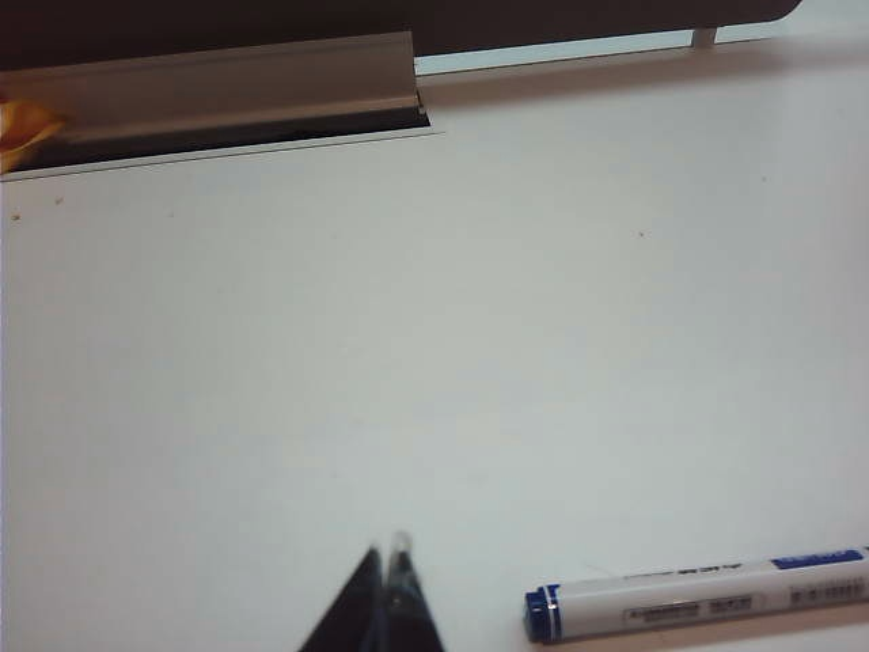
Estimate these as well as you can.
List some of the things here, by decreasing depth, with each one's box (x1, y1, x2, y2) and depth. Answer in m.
orange object: [0, 101, 65, 173], 0.536 m
white blue marker pen: [525, 546, 869, 642], 0.190 m

